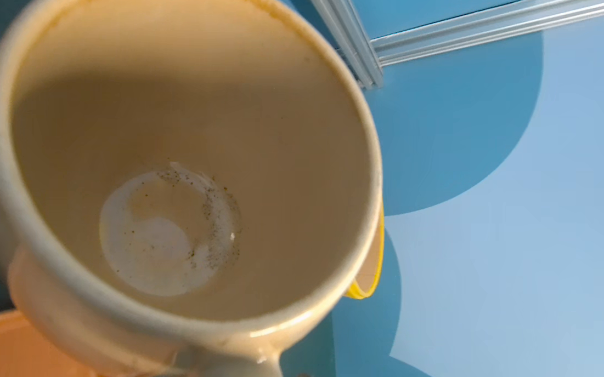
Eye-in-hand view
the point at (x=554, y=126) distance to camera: 56 cm.
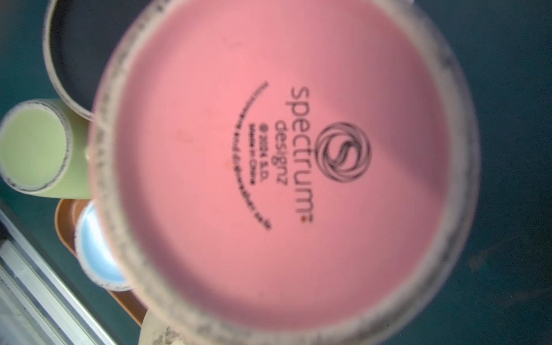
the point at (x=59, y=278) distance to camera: 24 cm.
